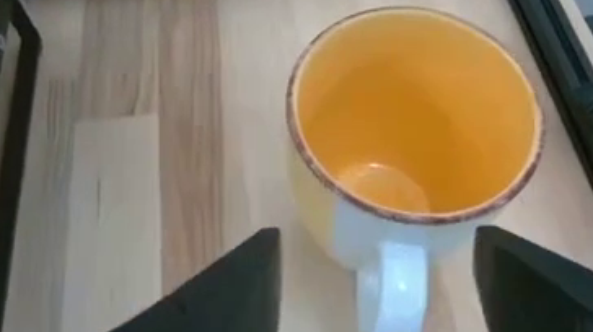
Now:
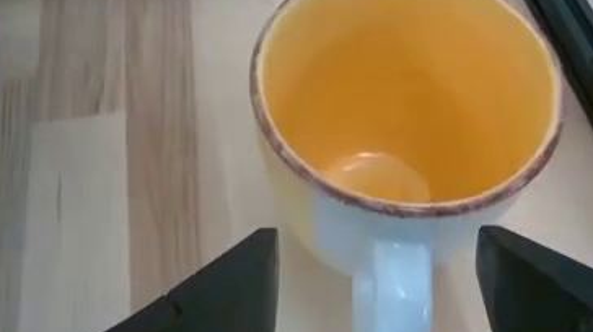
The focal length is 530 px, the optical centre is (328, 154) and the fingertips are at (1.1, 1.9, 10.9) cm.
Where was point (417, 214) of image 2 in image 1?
[419, 221]
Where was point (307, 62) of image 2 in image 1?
[331, 88]
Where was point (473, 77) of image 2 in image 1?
[470, 106]
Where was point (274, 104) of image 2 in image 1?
[305, 125]
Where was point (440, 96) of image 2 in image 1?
[441, 121]
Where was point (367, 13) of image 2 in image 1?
[384, 49]
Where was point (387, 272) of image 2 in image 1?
[391, 268]
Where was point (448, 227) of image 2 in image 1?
[444, 231]
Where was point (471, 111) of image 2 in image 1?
[467, 135]
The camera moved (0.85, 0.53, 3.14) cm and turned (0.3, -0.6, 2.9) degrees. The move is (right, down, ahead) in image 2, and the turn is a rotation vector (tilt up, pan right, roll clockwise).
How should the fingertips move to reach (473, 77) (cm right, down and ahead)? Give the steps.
Same point in image 1: (470, 106)
Lens distortion: small
Corrected for the turn = (470, 106) rotated by (-0.3, 0.6, -2.9) degrees = (473, 101)
Shift in y = 101 - 77 = 24 px
Pixels from centre = 101 - 154 = -53 px
Depth = (focal length * move down - pixels from centre * move ahead) / shift = (530 * 0.53 - (-53) * 3.14) / 24 = (280.9 - (-166.42)) / 24 = 447.32 / 24 = 18.6 cm
Right of the camera = (x - centre x) * depth / focal length = (473 - 328) * 18.6 / 530 = 5.1 cm
Down from the camera = (y - centre y) * depth / focal length = (77 - 154) * 18.6 / 530 = -2.7 cm
Offset = (right, down, depth) - fingertips = (5.1, -2.7, 18.6) - (1.1, 1.9, 10.9) = (4.0, -4.6, 7.7) cm
Between the fingers? no
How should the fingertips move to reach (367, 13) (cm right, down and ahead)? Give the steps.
Same point in image 1: (384, 49)
Lens distortion: small
Corrected for the turn = (384, 49) rotated by (-0.3, 0.6, -2.9) degrees = (384, 49)
Shift in y = 49 - 13 = 36 px
Pixels from centre = 49 - 154 = -105 px
Depth = (focal length * move down - pixels from centre * move ahead) / shift = (530 * 0.53 - (-105) * 3.14) / 36 = (280.9 - (-329.7)) / 36 = 610.6 / 36 = 17.0 cm
Right of the camera = (x - centre x) * depth / focal length = (367 - 328) * 17.0 / 530 = 1.3 cm
Down from the camera = (y - centre y) * depth / focal length = (13 - 154) * 17.0 / 530 = -4.5 cm
Offset = (right, down, depth) - fingertips = (1.3, -4.5, 17.0) - (1.1, 1.9, 10.9) = (0.2, -6.4, 6.1) cm
Between the fingers? no
